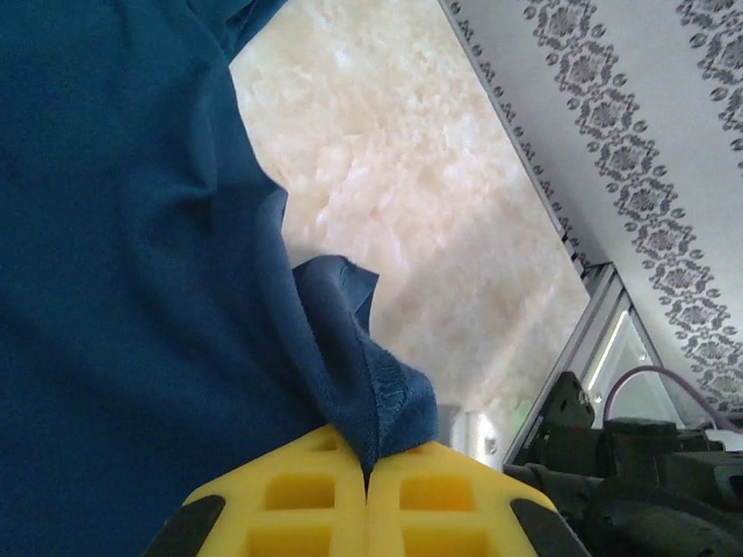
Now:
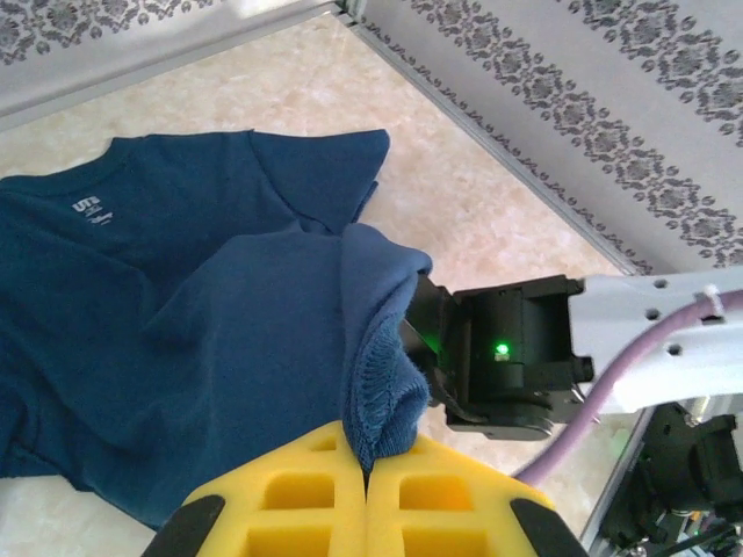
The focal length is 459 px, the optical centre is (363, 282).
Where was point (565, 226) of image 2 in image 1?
[515, 157]
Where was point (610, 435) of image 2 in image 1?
[514, 406]
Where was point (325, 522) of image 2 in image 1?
on the gripper
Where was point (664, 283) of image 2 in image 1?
moved
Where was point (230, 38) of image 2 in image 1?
out of view
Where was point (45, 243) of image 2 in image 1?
out of view
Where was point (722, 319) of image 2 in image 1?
moved
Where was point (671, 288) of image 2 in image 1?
moved
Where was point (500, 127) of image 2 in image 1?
[469, 10]
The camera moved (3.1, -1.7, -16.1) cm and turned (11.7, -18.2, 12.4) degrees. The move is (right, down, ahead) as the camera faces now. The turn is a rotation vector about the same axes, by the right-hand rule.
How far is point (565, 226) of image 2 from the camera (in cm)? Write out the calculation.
Same point in image 1: (515, 157)
Lens distortion: small
With the camera's turn undone = (515, 157) rotated by (-11.7, 18.2, -12.4) degrees = (664, 192)
Parallax in x = 664 - 565 = 99 px
Pixels from centre = 664 - 363 = 301 px
Depth = (focal length · move right - pixels from centre · move ahead) / parallax = (459 · 3.1 - 301 · (-16.1)) / 99 = (1422.9 - (-4846.1)) / 99 = 6269 / 99 = 63.3 cm
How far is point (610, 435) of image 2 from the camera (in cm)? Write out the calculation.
Same point in image 1: (514, 406)
Lens distortion: small
With the camera's turn undone = (514, 406) rotated by (-11.7, 18.2, -12.4) degrees = (768, 486)
Parallax in x = 768 - 610 = 158 px
Pixels from centre = 768 - 363 = 405 px
Depth = (focal length · move right - pixels from centre · move ahead) / parallax = (459 · 3.1 - 405 · (-16.1)) / 158 = (1422.9 - (-6520.5)) / 158 = 7943.4 / 158 = 50.3 cm
